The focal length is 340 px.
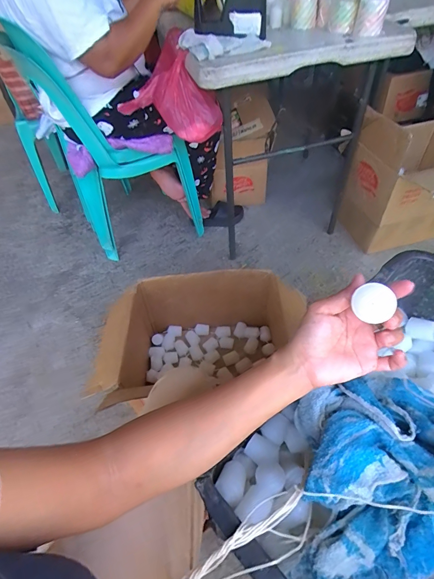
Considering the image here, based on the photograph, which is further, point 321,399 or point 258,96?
point 258,96

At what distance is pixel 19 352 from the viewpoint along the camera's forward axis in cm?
126.0

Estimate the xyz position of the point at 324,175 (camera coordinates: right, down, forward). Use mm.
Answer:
(540, -576, 1706)

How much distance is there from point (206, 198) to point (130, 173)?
378mm

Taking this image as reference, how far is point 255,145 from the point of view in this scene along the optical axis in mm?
1437

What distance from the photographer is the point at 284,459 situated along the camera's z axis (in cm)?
48.9

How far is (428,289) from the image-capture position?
59.1 centimetres

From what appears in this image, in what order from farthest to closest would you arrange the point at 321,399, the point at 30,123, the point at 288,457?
the point at 30,123 → the point at 288,457 → the point at 321,399

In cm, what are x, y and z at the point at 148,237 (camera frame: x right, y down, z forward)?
(-31.7, -24.1, 155.9)

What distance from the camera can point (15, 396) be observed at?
1131 millimetres

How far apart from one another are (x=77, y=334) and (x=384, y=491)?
113.9 centimetres

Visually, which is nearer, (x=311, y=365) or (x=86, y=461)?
(x=86, y=461)

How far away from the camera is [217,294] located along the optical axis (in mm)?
1073

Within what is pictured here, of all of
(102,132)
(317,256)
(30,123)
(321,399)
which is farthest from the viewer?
(30,123)

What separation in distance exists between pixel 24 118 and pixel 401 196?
5.618ft

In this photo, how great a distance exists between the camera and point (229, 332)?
1134 mm

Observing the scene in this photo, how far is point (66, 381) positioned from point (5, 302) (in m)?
0.555

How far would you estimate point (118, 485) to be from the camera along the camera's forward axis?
0.317 m

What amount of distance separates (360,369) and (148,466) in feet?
0.791

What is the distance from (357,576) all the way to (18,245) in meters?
1.838

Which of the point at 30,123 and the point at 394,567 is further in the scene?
the point at 30,123

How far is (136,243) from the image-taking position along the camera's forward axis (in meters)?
1.557

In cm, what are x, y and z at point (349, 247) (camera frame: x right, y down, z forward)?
(55.7, -17.7, 142.4)
